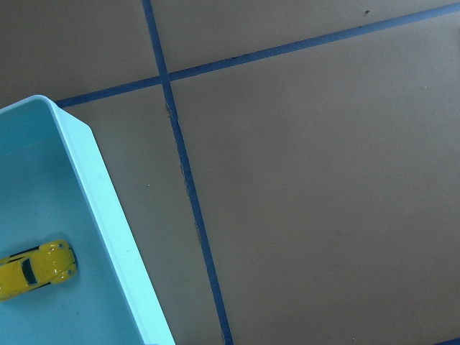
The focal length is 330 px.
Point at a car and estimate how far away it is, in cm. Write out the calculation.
Pixel: (44, 265)
Edges: (28, 249), (40, 287)
Size in pixels = √((40 − 28)² + (287 − 249)²) = 40 px
True size ≈ 4.7 cm
Depth = focal length × true size / size in pixels = 330 × 4.7 / 40 = 38.8 cm
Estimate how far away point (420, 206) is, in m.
0.407
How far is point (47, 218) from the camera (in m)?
0.402
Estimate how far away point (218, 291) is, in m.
0.406
